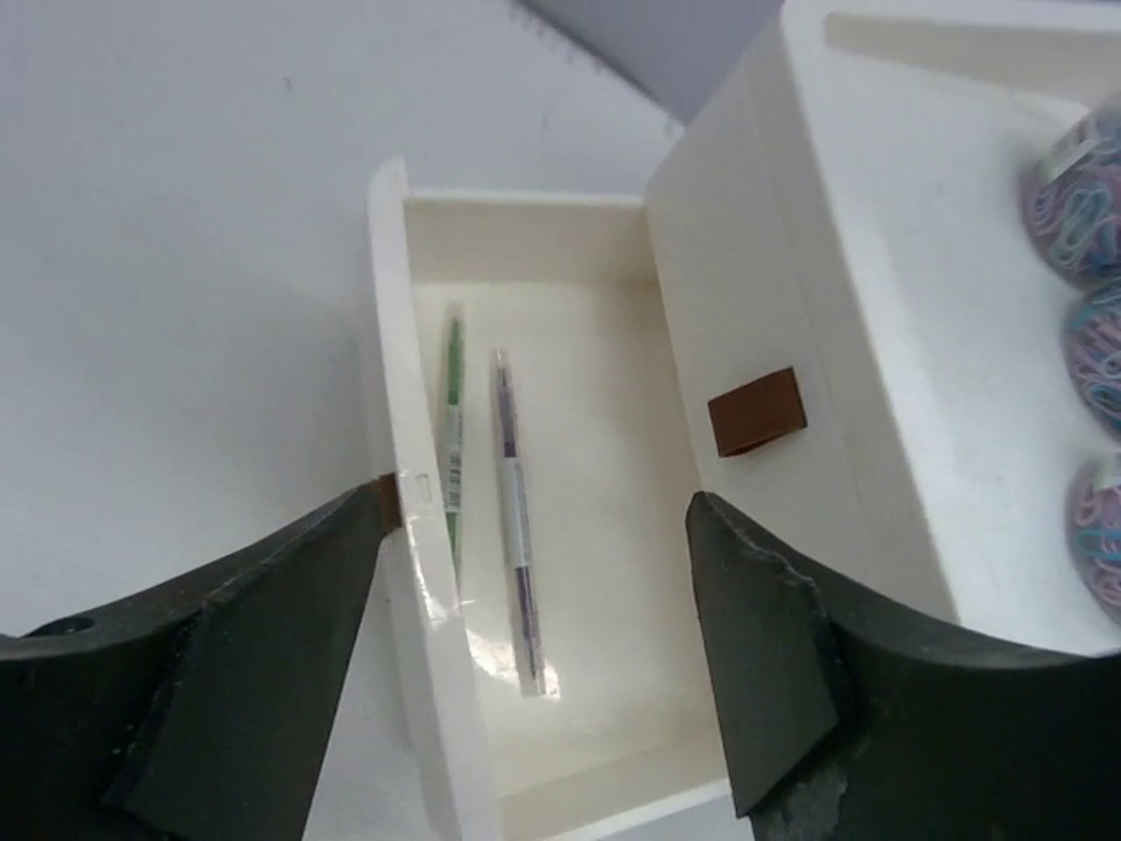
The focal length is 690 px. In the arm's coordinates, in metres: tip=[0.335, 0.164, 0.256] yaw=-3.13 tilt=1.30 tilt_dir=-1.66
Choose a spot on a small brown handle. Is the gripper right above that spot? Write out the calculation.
Small brown handle: pixel (757, 412)
Spot straight below the gripper: (450, 577)
Gap right in the image ~ 0.087 m
Gap up in the image ~ 0.050 m
Image right, in the arm's axes = (cos(yaw), sin(yaw)) = (cos(-3.13), sin(-3.13)) = (-1.000, -0.012)
Image up, in the arm's axes = (-sin(yaw), cos(yaw)) = (0.012, -1.000)
Move = gap right * image right + gap up * image up = 0.087 * (-1.000, -0.012) + 0.050 * (0.012, -1.000) = (-0.086, -0.051) m
Goal = tip + move = (0.335, 0.164) + (-0.086, -0.051) = (0.249, 0.113) m
Length of the move = sqrt((-0.086)**2 + (-0.051)**2) = 0.100 m
Lined up (within 0.02 m)? 0.100 >= 0.02, so no
